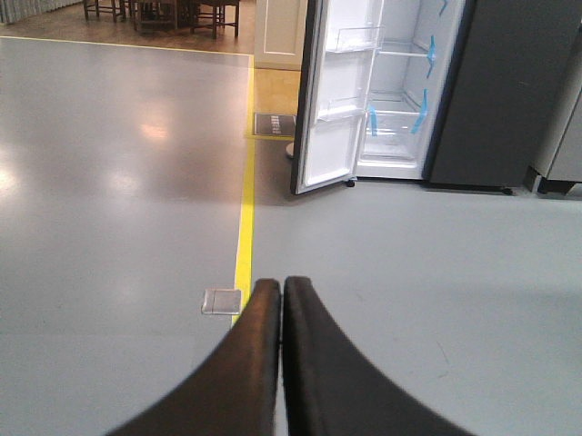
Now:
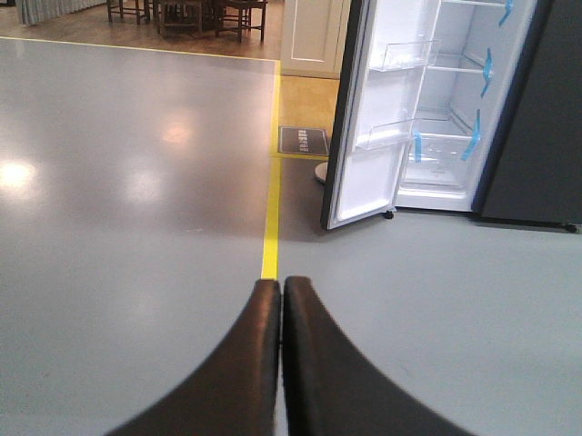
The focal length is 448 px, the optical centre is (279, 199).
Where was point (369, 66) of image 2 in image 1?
[325, 48]
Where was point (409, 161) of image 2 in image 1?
[367, 135]
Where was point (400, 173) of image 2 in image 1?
[359, 145]
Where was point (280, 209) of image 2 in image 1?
[255, 180]
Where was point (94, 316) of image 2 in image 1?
[94, 265]
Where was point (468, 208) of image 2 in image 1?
[419, 176]
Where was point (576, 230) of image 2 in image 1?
[512, 192]
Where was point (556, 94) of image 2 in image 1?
[487, 72]
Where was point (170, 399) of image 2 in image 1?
on the gripper
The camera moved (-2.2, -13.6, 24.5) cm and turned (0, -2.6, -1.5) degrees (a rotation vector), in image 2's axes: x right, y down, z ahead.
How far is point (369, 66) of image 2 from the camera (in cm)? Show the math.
In image 1: (325, 48)
Lens distortion: small
With the camera's turn undone = (325, 48) rotated by (0, 2.6, 1.5) degrees = (350, 49)
Disparity in x = 350 − 369 = -19 px
Pixels from centre = 350 − 279 = 71 px
Depth = (focal length × move right − pixels from centre × move ahead) ÷ disparity = (448 × (-2.2) − 71 × 24.5) ÷ (-19) = (-985.6 − 1739.5) ÷ (-19) = -2725.1 ÷ (-19) = 143.4 cm
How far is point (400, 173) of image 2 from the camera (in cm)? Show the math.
In image 1: (359, 145)
Lens distortion: small
With the camera's turn undone = (359, 145) rotated by (0, 2.6, 1.5) degrees = (382, 147)
Disparity in y = 147 − 173 = -26 px
Pixels from centre = 147 − 199 = -52 px
Depth = (focal length × move down − pixels from centre × move ahead) ÷ disparity = (448 × (-13.6) − (-52) × 24.5) ÷ (-26) = (-6092.8 − (-1274)) ÷ (-26) = -4818.8 ÷ (-26) = 185.3 cm
